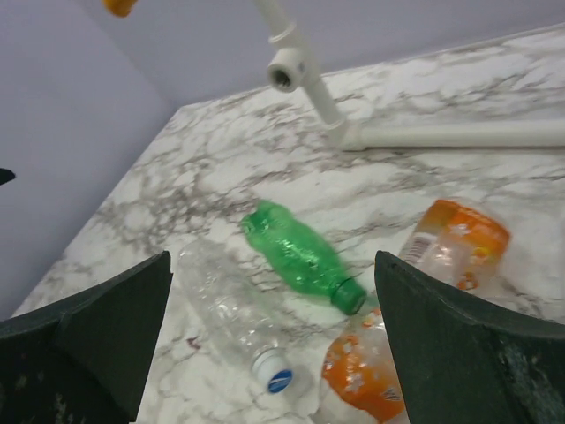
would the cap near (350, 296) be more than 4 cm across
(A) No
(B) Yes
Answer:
A
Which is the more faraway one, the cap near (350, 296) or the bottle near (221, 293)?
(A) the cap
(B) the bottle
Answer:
B
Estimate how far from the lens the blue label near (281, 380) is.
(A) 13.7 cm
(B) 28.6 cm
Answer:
B
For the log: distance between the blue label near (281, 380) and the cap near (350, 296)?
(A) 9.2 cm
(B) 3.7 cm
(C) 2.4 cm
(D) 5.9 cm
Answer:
A
